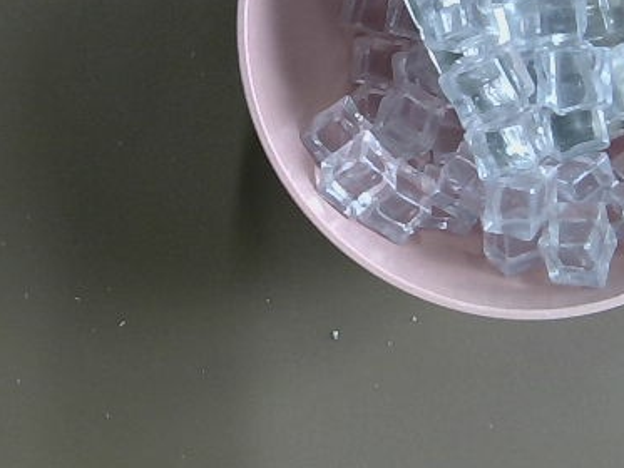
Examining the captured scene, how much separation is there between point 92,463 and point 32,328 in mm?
69

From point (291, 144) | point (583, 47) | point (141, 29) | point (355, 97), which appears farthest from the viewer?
point (141, 29)

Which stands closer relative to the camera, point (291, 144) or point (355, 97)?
point (291, 144)

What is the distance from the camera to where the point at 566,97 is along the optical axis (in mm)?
261

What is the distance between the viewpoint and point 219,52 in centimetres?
35.3

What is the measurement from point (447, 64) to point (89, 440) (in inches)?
9.39

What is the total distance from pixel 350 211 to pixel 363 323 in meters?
0.09

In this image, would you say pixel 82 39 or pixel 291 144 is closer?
pixel 291 144

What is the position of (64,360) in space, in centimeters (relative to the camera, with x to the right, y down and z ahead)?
(-11.4, 5.8, 36.7)

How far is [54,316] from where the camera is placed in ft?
1.20

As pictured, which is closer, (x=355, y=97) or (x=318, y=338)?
(x=355, y=97)

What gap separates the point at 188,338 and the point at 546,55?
0.672 ft

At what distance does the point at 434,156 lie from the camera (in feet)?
0.98

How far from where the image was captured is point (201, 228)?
360 millimetres

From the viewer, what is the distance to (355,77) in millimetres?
332

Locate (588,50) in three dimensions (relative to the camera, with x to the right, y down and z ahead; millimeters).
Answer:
(94, -62, 255)

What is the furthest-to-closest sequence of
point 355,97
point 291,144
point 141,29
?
point 141,29 → point 355,97 → point 291,144

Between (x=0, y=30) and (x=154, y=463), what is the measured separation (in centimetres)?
21.2

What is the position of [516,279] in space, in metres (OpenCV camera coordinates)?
(0.078, 0.018, 0.295)

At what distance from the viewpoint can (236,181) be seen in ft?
1.18

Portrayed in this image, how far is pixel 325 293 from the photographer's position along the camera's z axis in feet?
1.19

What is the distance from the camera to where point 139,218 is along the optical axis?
36.1 centimetres
